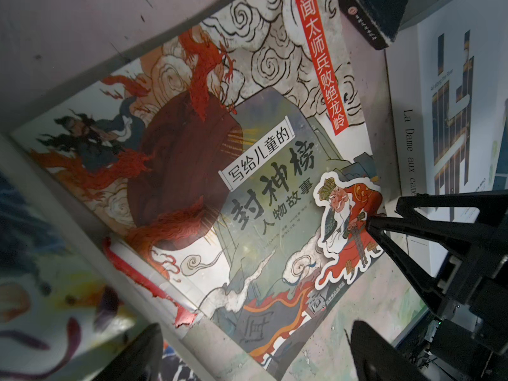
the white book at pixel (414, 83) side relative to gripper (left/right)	right
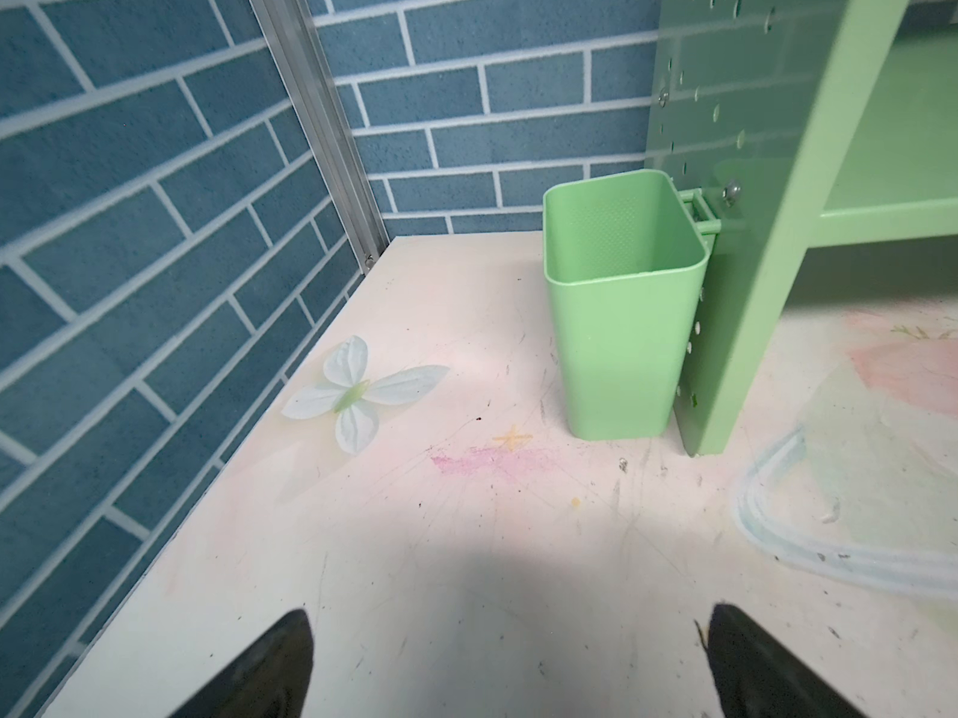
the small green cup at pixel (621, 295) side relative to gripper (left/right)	right
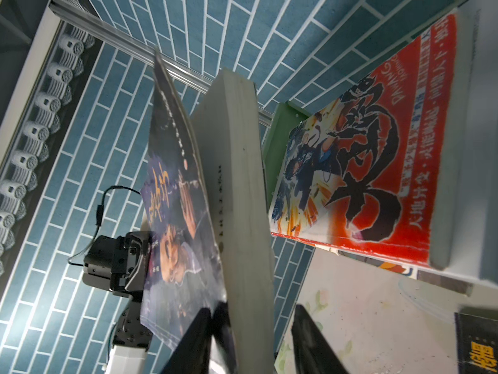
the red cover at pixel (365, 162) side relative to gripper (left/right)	right
